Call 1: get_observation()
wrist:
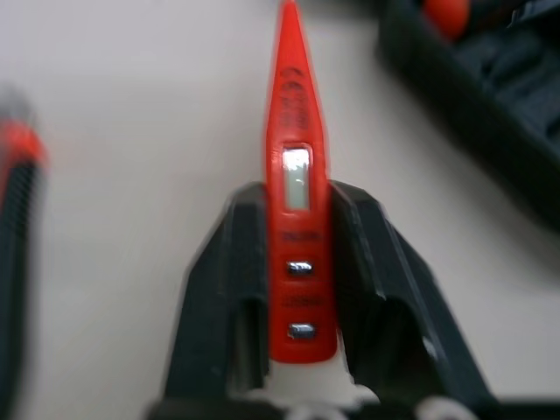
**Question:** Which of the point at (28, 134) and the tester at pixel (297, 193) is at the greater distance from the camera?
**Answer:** point at (28, 134)

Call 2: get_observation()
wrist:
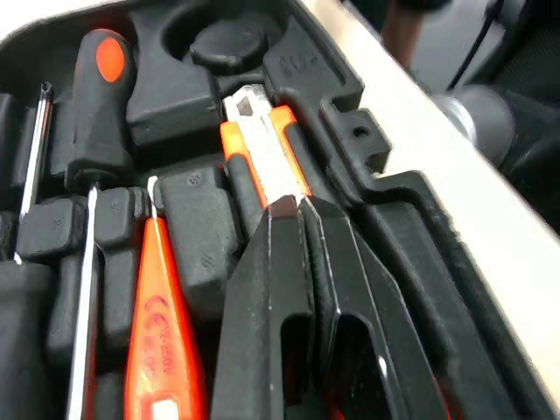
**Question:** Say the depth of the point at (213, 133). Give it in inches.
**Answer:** 5.3

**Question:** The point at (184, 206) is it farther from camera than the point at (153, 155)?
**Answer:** No

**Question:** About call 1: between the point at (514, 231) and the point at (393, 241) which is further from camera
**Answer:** point at (514, 231)

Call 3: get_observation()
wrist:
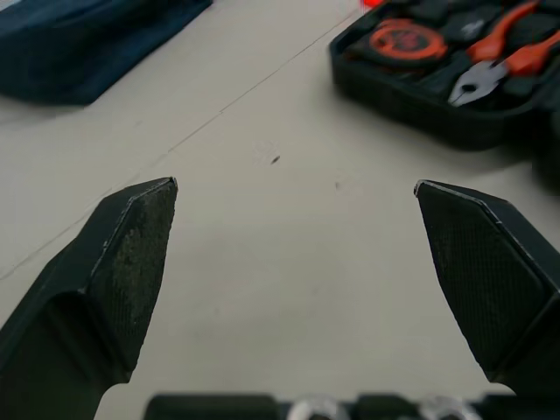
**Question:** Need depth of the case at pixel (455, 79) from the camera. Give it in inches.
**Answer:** 9.8

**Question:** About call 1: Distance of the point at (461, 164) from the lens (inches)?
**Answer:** 5.3

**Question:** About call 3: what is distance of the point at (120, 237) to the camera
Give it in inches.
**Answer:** 2.5

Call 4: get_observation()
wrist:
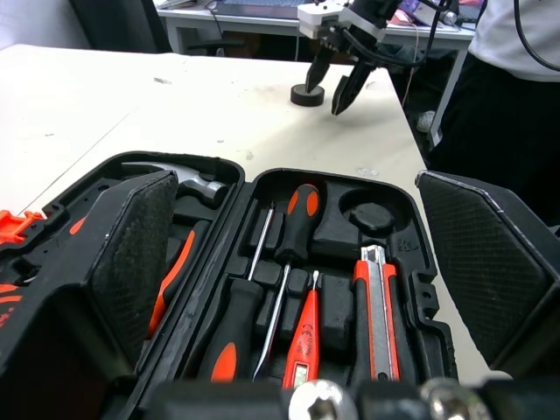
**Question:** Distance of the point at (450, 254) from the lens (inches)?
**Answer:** 3.3

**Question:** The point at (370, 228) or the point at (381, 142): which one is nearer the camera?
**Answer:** point at (370, 228)

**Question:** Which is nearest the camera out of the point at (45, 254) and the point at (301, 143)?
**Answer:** point at (45, 254)

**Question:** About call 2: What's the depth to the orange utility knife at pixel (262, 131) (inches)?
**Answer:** 4.9

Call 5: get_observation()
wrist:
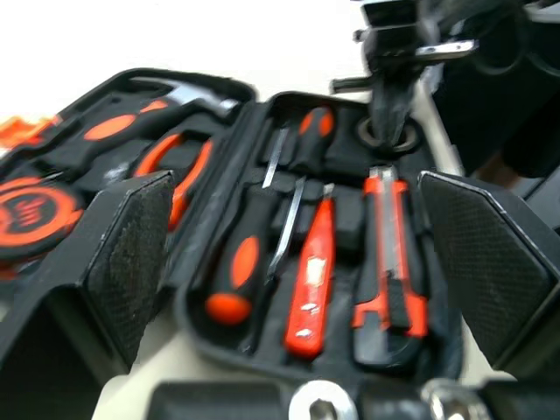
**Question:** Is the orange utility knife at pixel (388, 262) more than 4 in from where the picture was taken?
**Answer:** Yes

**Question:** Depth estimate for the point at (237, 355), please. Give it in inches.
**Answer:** 6.3

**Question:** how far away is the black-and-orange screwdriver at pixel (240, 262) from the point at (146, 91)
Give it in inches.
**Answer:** 8.4

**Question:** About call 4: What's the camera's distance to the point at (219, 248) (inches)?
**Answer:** 9.5

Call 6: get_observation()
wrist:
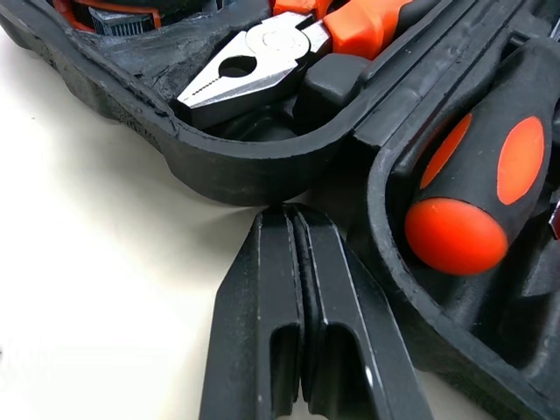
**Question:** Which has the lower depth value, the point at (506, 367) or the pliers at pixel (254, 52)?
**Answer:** point at (506, 367)

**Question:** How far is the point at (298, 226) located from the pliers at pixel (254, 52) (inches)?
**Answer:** 2.2

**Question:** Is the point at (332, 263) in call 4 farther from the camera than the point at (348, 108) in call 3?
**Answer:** No

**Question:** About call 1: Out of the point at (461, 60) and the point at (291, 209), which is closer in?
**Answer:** point at (291, 209)

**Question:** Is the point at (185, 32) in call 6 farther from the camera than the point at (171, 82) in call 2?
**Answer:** No

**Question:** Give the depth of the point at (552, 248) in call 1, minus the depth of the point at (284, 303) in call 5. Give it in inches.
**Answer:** -2.7

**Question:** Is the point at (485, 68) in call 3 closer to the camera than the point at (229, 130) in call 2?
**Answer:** No

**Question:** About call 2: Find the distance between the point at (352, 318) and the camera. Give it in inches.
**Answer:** 2.3

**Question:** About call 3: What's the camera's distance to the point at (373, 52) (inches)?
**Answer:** 10.7

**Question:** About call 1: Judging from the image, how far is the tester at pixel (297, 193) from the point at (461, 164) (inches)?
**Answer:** 3.4

